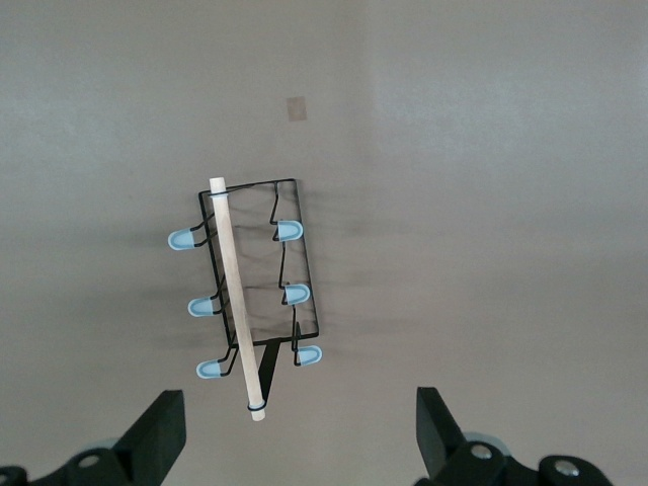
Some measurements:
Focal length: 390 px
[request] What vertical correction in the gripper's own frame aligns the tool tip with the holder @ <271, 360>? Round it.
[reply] 0.11 m down
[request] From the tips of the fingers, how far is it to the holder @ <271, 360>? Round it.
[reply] ~0.36 m
